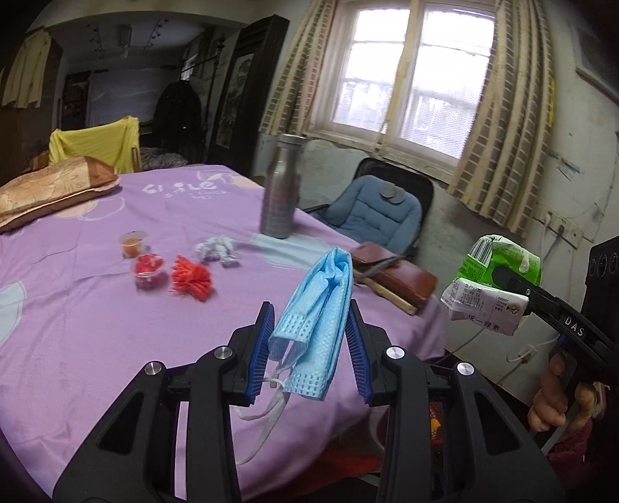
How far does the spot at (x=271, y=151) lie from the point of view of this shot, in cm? 182.1 centimeters.
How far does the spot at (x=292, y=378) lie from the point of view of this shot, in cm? 8.1 centimeters.
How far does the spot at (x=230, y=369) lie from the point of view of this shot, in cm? 6.9 centimeters.
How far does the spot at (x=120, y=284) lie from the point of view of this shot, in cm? 27.1 centimeters.
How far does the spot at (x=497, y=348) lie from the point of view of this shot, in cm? 88.3 centimeters.
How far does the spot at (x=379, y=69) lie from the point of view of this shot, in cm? 113.0 centimeters.
